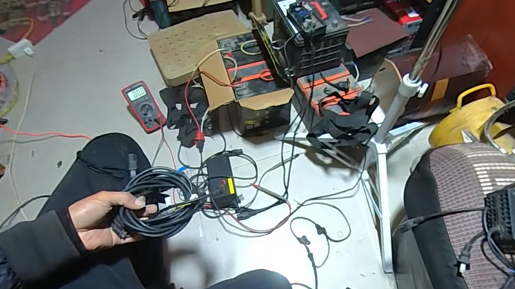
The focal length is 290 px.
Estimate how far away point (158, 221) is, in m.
0.483
